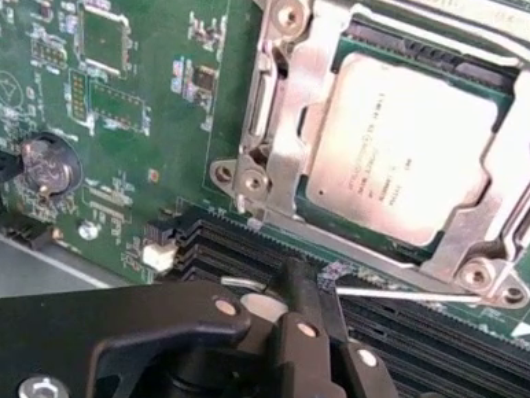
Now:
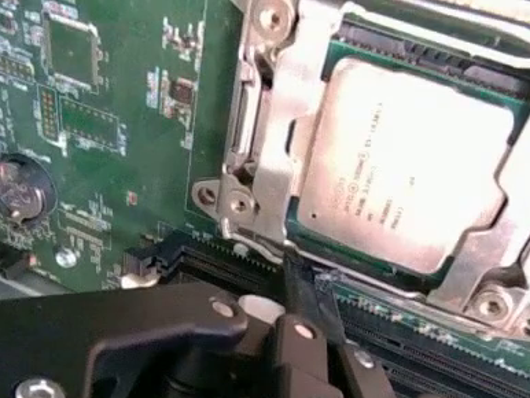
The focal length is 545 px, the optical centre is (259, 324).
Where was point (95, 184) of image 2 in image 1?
[119, 162]
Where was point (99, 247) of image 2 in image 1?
[120, 221]
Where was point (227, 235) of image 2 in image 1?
[241, 210]
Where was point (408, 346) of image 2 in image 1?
[402, 313]
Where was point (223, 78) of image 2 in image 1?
[242, 68]
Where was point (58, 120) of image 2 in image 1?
[87, 102]
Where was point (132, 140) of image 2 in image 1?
[156, 122]
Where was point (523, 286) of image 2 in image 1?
[504, 257]
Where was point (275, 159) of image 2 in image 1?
[287, 142]
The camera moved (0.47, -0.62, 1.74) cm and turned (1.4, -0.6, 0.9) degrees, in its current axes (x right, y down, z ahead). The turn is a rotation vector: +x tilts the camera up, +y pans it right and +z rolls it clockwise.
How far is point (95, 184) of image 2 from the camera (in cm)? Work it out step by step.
Match in image 1: (119, 162)
Lens distortion: small
With the camera's turn undone = (119, 162) rotated by (-1.4, 0.6, -0.9) degrees = (124, 179)
Parallax in x = 124 - 95 = 29 px
Pixels from centre = 124 - 259 = -135 px
Depth = (focal length * move right - pixels from centre * move ahead) / parallax = (545 * 0.47 - (-135) * 1.74) / 29 = (256.15 - (-234.9)) / 29 = 491.05 / 29 = 16.9 cm
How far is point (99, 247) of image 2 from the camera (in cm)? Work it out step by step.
Match in image 1: (120, 221)
Lens distortion: small
With the camera's turn undone = (120, 221) rotated by (-1.4, 0.6, -0.9) degrees = (125, 237)
Parallax in x = 125 - 99 = 26 px
Pixels from centre = 125 - 259 = -134 px
Depth = (focal length * move right - pixels from centre * move ahead) / parallax = (545 * 0.47 - (-134) * 1.74) / 26 = (256.15 - (-233.16)) / 26 = 489.31 / 26 = 18.8 cm
